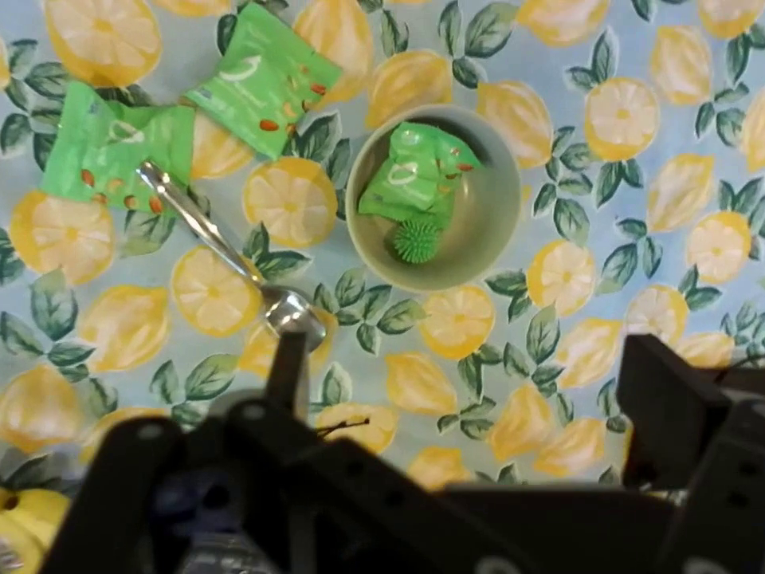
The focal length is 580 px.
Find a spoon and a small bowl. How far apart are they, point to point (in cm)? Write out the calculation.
Spoon: at (289, 316), depth: about 49.4 cm
Small bowl: at (488, 200), depth: about 49.4 cm
Gap across the image: about 19.4 cm
Depth gap = 49.4 - 49.4 = 0.0 cm
Distance = sqrt(gap across the image^2 + depth gap^2) = sqrt(19.4^2 + 0.0^2) = 19.4 cm
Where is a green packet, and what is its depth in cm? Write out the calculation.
Location: (272, 80)
Edges: (227, 128), (297, 35)
Apparent size = sqrt((297 - 227)^2 + (128 - 35)^2) = 116 px
Actual size: about 9.2 cm
Distance from the camera = focal length * actual size / apparent size = 580 * 9.2 / 116 = 46.0 cm
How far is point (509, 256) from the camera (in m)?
0.551
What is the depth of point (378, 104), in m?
0.487
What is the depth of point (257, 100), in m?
0.447
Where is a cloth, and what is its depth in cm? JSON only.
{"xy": [676, 108], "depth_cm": 55.4}
